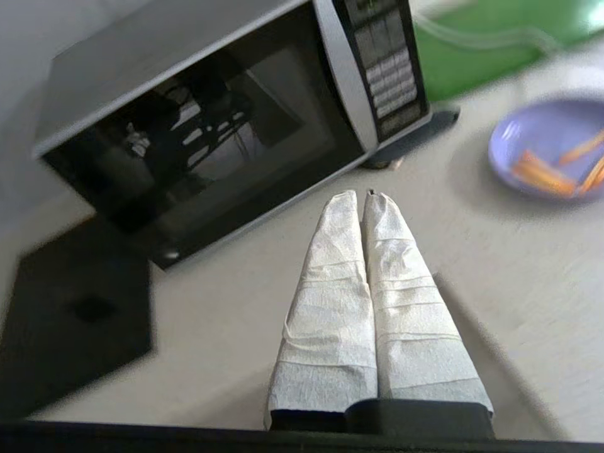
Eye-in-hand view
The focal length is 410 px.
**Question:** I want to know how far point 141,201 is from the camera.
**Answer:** approximately 21.6 inches

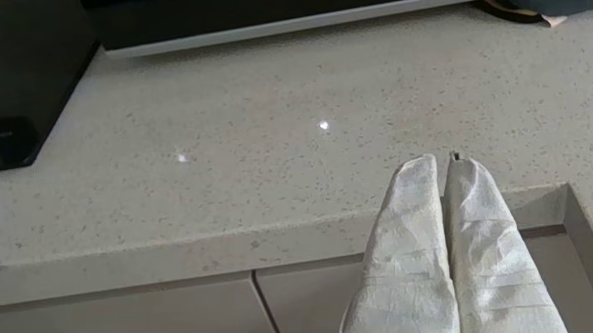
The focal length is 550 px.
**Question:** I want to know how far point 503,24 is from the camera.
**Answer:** approximately 19.0 inches

